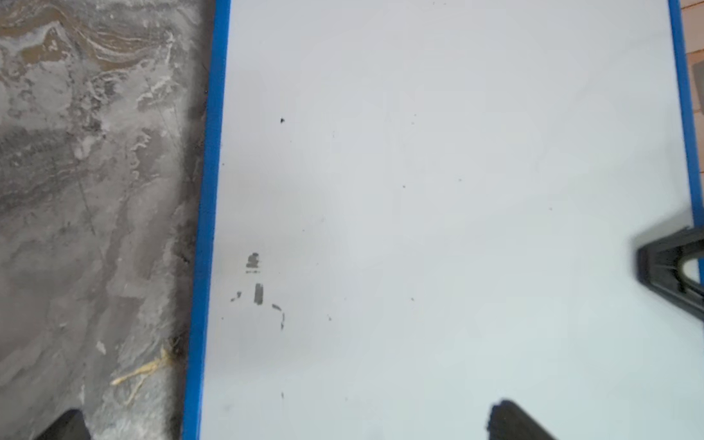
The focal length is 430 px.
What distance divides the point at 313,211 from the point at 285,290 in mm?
28

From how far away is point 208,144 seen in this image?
14.2 cm

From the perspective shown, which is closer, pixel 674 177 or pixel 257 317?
pixel 257 317

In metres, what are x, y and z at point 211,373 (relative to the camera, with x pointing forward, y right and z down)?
(0.137, -0.046, 0.045)

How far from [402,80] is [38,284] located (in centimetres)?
14.4

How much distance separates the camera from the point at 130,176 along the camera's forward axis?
5.00 inches

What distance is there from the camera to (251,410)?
0.143 metres

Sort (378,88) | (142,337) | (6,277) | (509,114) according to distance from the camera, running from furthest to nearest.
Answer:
(509,114)
(378,88)
(142,337)
(6,277)

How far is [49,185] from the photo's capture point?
0.109 meters

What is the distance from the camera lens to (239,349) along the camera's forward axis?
14.2 centimetres

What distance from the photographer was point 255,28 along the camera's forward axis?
0.151 m

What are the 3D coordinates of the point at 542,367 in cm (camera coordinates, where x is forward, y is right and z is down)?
(19.4, 7.5, 5.4)

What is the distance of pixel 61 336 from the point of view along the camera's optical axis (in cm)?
11.1

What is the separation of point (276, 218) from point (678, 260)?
0.582 feet

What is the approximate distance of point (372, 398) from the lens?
0.163 metres

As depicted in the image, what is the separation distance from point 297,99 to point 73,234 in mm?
86

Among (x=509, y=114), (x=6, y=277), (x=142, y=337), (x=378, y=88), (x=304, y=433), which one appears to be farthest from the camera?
(x=509, y=114)

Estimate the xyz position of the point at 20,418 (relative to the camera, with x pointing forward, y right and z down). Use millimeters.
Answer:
(103, -84, 47)

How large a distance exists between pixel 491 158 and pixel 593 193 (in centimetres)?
5.6

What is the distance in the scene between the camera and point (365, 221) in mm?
166

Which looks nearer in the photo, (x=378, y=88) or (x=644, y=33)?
(x=378, y=88)

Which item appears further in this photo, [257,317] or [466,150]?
[466,150]

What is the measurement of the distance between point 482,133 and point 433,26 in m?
0.048
